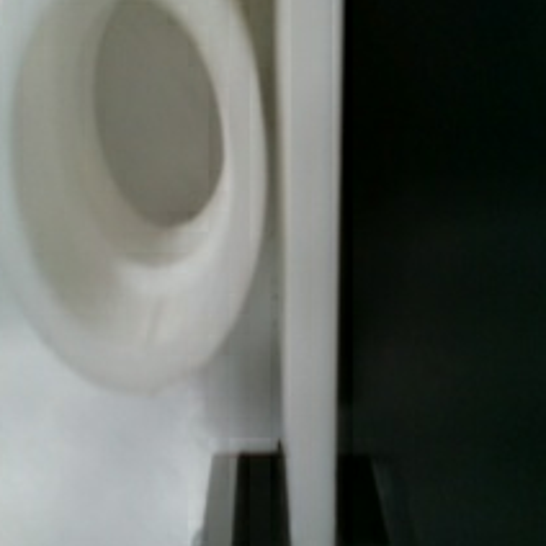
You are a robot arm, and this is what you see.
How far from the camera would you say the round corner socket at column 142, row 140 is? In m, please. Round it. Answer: It's about 0.07 m away.
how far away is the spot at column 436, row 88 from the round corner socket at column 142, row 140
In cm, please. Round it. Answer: It's about 6 cm.
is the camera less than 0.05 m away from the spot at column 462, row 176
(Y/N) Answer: N
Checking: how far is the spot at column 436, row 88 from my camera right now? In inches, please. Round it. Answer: That's 3 in.
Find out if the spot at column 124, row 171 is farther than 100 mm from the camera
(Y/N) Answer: N
